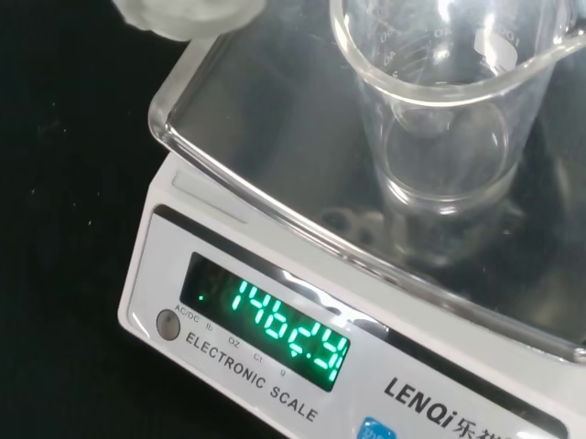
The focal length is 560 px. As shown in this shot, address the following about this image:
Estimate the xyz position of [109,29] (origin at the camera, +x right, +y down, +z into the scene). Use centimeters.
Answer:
(-11.1, -11.4, 33.7)

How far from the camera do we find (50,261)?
0.994ft

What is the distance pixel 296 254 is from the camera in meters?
0.214

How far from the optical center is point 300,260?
214 millimetres

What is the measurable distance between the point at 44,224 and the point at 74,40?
116mm

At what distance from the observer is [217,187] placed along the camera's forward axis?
0.750 ft

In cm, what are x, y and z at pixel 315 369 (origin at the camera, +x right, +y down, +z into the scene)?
(0.8, 5.8, 21.9)

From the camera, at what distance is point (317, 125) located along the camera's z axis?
0.684 feet

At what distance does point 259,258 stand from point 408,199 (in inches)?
2.53

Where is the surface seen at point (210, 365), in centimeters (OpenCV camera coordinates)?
(-3.7, 6.3, 24.2)

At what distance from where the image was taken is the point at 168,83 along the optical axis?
0.221 metres

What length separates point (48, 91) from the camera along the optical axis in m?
0.336

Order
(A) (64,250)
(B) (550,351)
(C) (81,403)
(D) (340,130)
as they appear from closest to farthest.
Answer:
(B) (550,351) → (D) (340,130) → (C) (81,403) → (A) (64,250)

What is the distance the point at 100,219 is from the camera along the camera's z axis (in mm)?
303

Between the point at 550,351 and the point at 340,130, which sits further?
the point at 340,130

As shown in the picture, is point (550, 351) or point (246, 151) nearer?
point (550, 351)

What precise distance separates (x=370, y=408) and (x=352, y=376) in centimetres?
1.3

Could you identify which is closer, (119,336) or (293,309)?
(293,309)

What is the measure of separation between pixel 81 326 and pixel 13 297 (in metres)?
0.046

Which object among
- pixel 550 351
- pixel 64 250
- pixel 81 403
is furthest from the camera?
pixel 64 250

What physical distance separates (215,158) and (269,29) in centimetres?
5.8

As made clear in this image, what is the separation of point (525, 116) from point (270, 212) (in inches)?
3.64

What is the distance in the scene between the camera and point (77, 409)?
275mm
